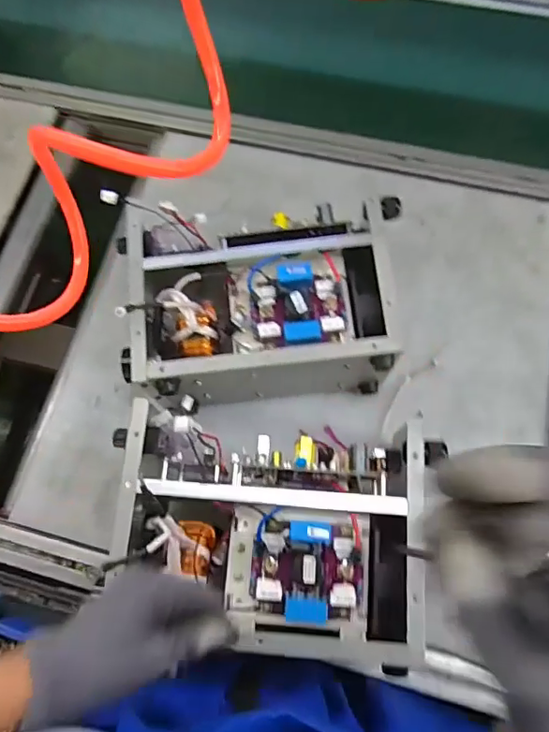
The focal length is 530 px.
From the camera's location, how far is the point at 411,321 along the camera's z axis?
0.689 meters

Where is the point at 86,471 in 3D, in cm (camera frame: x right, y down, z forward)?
(-22.9, 12.9, 64.4)

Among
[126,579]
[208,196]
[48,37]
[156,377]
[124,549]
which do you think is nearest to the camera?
[126,579]

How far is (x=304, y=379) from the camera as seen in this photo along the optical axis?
2.077 ft

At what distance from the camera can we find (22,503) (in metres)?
0.628

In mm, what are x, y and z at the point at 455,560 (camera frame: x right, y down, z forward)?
(71, 76, 206)

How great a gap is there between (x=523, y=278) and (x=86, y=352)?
580 mm

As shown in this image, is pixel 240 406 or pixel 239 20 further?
pixel 239 20

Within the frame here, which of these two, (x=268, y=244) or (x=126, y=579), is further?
(x=268, y=244)

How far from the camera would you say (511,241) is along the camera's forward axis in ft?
2.322

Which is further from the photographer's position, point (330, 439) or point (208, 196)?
point (208, 196)

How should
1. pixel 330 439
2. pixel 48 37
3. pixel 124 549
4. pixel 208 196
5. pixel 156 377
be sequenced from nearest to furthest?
pixel 124 549, pixel 156 377, pixel 330 439, pixel 208 196, pixel 48 37

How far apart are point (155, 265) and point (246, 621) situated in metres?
0.361

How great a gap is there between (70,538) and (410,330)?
48.9 centimetres

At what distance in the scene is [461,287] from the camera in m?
0.685

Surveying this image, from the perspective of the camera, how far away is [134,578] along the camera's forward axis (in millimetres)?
354

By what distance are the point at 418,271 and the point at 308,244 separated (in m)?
0.204

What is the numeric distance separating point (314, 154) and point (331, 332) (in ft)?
1.151

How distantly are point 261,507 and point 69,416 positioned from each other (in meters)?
0.317

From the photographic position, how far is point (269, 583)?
47.3cm

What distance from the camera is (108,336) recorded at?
0.695m

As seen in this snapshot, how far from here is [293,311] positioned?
0.547m

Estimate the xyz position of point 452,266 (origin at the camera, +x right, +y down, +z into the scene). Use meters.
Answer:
(0.235, -0.131, 0.695)
